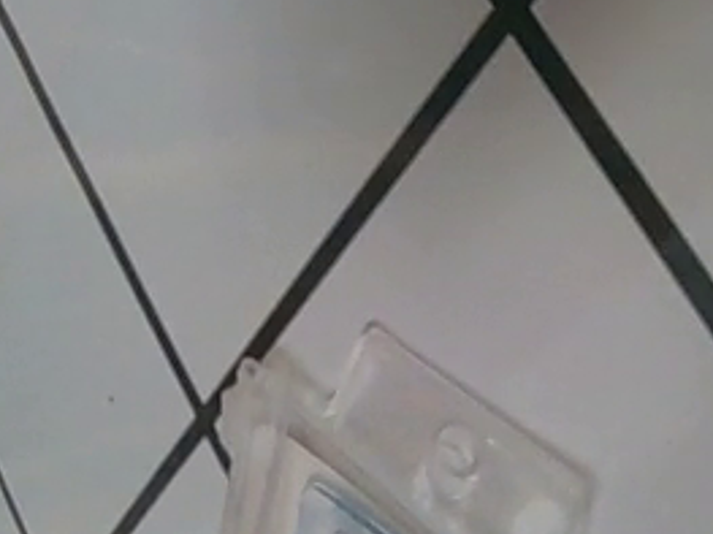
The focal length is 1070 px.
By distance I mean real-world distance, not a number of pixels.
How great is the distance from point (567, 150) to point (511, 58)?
0.013 meters

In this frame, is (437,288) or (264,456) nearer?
(437,288)

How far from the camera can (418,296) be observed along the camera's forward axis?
144 mm

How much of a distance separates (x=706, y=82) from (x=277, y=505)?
0.343 feet

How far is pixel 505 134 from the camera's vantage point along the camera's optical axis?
0.422ft

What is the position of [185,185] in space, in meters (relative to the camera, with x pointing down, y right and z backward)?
(-0.013, -0.028, -0.186)

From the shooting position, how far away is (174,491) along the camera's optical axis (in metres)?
0.208

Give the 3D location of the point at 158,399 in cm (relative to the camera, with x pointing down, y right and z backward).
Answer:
(2.5, -3.7, -20.6)

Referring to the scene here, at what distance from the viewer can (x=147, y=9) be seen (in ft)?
0.613

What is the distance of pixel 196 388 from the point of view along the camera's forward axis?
19.5cm

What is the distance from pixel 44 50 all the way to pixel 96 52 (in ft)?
0.068

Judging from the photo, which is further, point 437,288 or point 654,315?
point 437,288

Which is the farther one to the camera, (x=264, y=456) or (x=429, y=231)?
(x=264, y=456)

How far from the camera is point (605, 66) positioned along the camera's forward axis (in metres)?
0.116

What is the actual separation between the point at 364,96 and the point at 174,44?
4.8 centimetres

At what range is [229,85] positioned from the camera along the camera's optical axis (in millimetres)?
171

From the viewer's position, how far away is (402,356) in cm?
14.9

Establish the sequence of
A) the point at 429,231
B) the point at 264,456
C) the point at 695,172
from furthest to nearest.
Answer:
the point at 264,456 > the point at 429,231 > the point at 695,172

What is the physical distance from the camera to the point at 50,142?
0.223 m

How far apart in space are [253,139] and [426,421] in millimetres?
52

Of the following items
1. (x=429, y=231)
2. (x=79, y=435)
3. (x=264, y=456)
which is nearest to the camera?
(x=429, y=231)

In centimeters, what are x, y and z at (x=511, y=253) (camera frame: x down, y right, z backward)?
(-0.2, 1.9, -13.0)

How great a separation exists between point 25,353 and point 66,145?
0.057 meters
